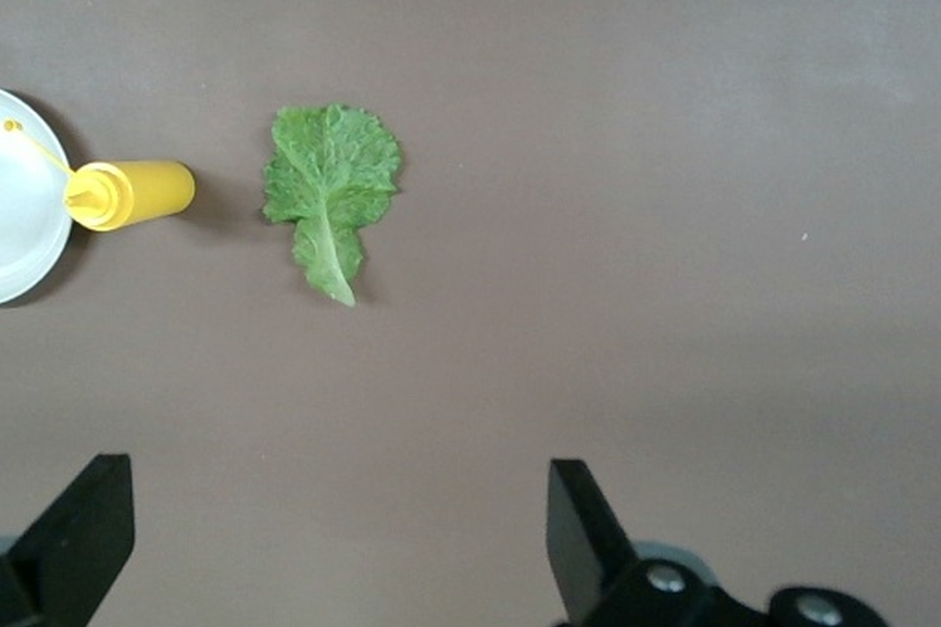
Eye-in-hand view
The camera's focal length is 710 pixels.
<question>fingertips to the green lettuce leaf at pixel (334, 164), forward component along the gripper's pointing direction only?
A: 1136 mm
B: 1814 mm
C: 445 mm
D: 711 mm</question>
<answer>C</answer>
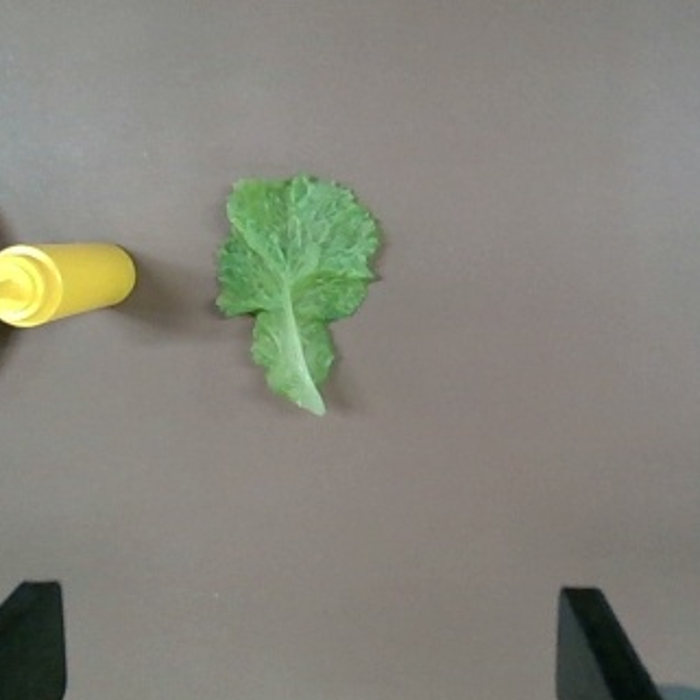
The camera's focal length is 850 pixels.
<question>fingertips to the green lettuce leaf at pixel (297, 251), forward component along the gripper's pointing direction only?
A: 3485 mm
B: 446 mm
C: 1756 mm
D: 885 mm</question>
<answer>B</answer>
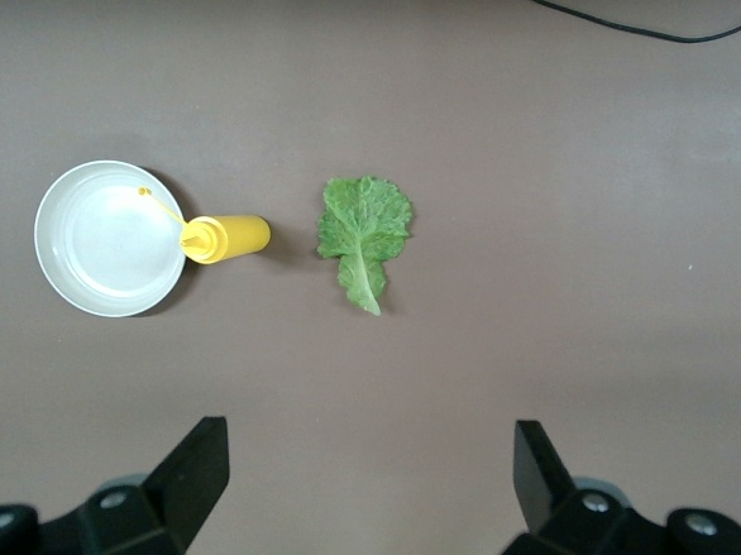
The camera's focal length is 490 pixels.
<question>fingertips to the green lettuce leaf at pixel (363, 223), forward component along the gripper's pointing direction only?
A: 641 mm
B: 926 mm
C: 444 mm</question>
<answer>C</answer>
